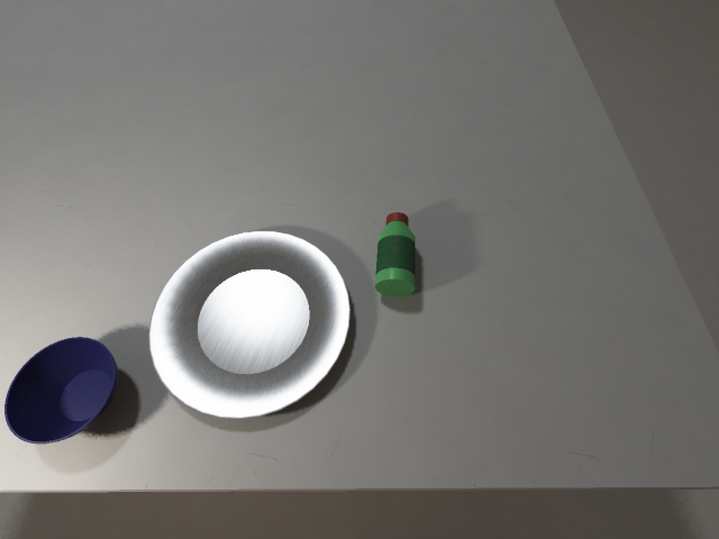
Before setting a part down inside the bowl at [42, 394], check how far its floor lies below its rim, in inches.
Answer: 1.6 inches
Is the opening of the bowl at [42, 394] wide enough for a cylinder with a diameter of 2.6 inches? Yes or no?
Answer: yes
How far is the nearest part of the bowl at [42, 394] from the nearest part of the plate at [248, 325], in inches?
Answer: 1.3 inches
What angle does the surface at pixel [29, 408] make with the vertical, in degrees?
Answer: 31 deg
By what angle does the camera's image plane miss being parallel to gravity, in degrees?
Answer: 61 deg
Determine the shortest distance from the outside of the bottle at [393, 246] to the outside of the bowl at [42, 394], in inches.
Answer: 11.7 inches
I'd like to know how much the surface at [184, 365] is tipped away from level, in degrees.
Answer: 17 deg
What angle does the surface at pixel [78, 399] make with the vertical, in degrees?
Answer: 90 deg
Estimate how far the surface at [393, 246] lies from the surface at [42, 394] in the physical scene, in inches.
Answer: 16.8 inches
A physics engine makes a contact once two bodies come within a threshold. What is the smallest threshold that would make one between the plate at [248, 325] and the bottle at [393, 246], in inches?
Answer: 1.3 inches
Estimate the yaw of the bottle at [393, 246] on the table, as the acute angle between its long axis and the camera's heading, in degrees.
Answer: 5 deg
